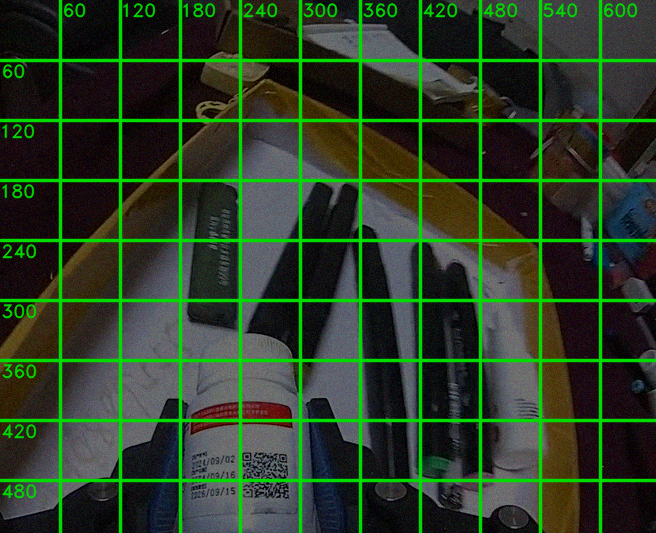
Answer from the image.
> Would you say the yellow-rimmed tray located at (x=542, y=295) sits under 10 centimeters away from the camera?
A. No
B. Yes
A
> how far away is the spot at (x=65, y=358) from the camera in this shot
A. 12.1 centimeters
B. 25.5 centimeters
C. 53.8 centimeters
A
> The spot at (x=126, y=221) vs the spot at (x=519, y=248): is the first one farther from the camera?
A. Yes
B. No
B
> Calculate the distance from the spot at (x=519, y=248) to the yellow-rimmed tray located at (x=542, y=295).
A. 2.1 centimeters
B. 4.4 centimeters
B
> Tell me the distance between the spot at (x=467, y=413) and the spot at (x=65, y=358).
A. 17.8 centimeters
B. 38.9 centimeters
A
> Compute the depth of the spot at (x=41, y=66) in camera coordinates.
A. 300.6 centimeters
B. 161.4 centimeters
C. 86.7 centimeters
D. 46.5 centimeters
C
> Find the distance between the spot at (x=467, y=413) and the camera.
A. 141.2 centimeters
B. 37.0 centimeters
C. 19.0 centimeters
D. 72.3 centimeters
C
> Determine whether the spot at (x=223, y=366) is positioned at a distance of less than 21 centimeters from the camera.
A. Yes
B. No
A
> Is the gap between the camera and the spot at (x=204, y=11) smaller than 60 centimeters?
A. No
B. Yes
A
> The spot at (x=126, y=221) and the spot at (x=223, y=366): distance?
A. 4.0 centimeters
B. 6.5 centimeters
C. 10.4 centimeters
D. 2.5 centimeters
B
